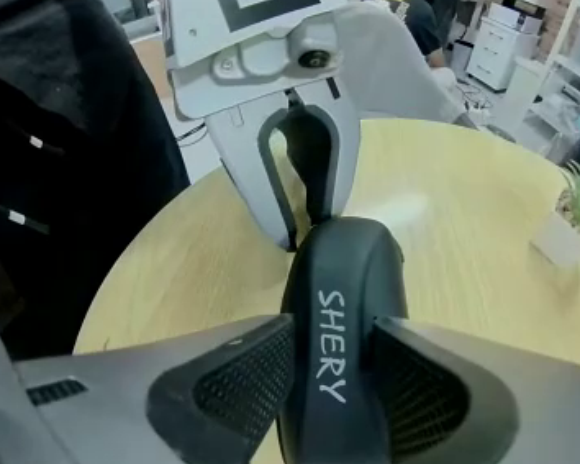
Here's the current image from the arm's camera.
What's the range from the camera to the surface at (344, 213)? 21.1cm
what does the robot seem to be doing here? handing an object between two grippers
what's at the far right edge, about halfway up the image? small potted plant
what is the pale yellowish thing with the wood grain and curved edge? It's a round table.
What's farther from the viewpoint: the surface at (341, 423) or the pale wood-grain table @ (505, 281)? the pale wood-grain table @ (505, 281)
